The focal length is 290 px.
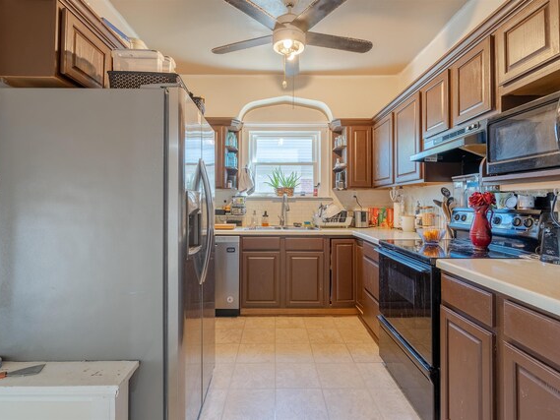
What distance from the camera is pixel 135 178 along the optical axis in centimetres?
129

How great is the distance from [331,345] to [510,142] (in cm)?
195

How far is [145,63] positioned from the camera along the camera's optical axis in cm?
157

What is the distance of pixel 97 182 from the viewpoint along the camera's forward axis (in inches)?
50.8

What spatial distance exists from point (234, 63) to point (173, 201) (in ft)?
8.63

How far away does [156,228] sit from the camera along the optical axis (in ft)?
4.26

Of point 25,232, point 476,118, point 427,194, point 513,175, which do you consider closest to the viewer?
point 25,232

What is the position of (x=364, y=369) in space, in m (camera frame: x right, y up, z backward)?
(0.62, -1.17, -2.13)

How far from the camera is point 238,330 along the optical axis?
2774mm

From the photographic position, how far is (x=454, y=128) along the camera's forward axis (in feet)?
6.53

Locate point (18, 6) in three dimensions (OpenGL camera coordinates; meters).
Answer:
(-1.21, 0.94, -1.33)

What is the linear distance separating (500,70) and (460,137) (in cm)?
39

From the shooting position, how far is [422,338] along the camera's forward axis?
1.60 m

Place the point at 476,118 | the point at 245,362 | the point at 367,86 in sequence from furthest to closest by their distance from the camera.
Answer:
1. the point at 367,86
2. the point at 245,362
3. the point at 476,118

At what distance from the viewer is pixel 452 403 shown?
4.53 ft

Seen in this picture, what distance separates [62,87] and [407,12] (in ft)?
8.60

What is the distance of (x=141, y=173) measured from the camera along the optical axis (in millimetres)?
1294

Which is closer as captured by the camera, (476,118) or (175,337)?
(175,337)

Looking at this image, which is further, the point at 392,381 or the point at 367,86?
the point at 367,86

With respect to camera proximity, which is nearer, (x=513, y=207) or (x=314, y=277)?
(x=513, y=207)

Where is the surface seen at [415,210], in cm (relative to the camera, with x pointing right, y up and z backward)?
(147, -1, -316)

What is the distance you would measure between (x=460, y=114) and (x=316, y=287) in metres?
2.05

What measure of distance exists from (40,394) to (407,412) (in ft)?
5.93
